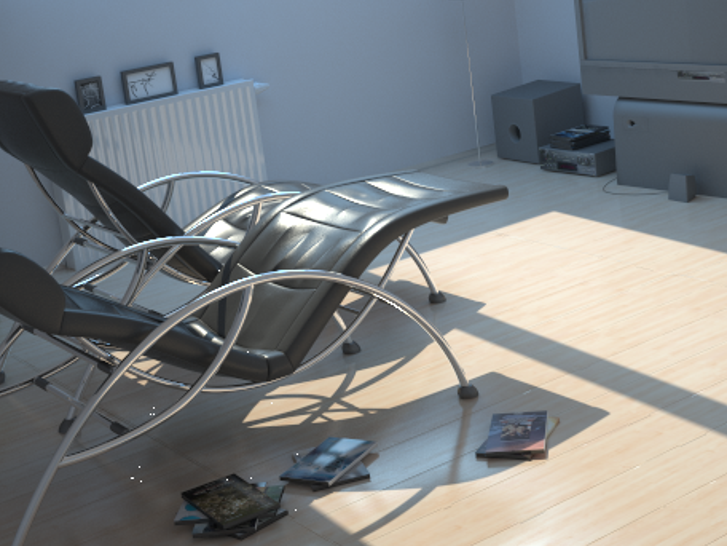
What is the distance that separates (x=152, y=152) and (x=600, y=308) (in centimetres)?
288

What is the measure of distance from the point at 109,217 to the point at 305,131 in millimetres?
3053

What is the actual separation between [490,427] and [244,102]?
362 centimetres

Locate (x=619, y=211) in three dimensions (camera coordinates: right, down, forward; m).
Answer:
(1.33, -0.32, 7.27)

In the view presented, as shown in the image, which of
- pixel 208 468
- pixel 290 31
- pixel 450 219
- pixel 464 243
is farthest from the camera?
pixel 290 31

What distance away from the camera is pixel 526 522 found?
4.14m

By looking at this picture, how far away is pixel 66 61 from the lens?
24.3 ft

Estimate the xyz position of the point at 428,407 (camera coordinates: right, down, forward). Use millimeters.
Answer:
(232, 477, 5081)

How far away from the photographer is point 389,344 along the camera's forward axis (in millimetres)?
5785

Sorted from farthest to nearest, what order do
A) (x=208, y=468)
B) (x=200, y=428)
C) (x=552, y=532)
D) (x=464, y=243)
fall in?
1. (x=464, y=243)
2. (x=200, y=428)
3. (x=208, y=468)
4. (x=552, y=532)

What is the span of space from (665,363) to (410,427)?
995 mm

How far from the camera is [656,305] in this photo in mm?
5796

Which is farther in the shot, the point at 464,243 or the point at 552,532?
the point at 464,243

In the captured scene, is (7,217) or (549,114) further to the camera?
(549,114)

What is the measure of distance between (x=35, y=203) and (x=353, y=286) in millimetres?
3191

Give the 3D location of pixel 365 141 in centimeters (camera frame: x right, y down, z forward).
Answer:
(2, -80, 855)

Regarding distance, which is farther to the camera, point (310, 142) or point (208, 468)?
point (310, 142)

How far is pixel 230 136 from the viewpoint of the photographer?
7886 millimetres

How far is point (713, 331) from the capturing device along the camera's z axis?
17.8ft

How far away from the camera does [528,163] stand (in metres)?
8.59

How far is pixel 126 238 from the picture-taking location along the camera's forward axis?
5421 mm

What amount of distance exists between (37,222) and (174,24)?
130cm

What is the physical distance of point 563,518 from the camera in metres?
4.14
